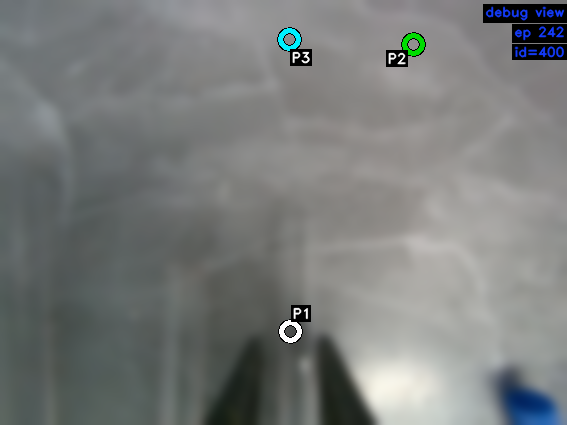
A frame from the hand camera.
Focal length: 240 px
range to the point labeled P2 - 116 mm
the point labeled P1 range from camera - 103 mm
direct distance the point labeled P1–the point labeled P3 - 128 mm
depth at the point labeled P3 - 116 mm
